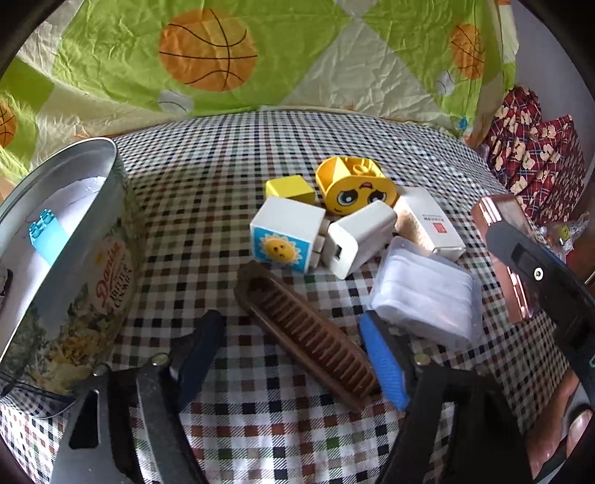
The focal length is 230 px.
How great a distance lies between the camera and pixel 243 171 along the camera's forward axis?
219 millimetres

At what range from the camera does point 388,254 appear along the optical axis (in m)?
0.137

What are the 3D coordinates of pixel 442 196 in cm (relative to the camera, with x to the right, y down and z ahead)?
(18.6, -7.2, 22.8)

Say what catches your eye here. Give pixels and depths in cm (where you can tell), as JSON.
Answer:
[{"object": "yellow cube", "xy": [290, 190], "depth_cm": 15.5}, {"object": "yellow face block", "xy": [357, 190], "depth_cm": 16.1}, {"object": "blue brick", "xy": [47, 235]}, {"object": "round cookie tin", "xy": [112, 261], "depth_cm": 9.9}, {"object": "brown wooden comb", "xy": [309, 335], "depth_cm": 10.5}, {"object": "labelled white box", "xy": [428, 223], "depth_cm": 15.1}]

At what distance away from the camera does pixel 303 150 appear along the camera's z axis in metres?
0.257

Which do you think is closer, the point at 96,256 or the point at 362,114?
the point at 96,256

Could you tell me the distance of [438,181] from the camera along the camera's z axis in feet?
0.836

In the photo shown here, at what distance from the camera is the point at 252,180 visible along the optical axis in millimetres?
209

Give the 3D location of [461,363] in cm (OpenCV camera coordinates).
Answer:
(11.4, 7.3, 10.7)

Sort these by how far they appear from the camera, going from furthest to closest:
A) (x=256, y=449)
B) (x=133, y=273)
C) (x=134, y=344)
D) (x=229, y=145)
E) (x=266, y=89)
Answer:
(x=266, y=89) > (x=229, y=145) > (x=133, y=273) > (x=134, y=344) > (x=256, y=449)

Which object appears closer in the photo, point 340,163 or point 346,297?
point 346,297

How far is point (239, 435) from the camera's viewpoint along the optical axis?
0.083m

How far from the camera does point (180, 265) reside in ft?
0.466

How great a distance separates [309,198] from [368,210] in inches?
1.75

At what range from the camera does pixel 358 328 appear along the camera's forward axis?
124 millimetres

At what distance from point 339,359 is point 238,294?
6.2cm

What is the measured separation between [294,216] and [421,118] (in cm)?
47.4

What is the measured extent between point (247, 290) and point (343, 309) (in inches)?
2.27
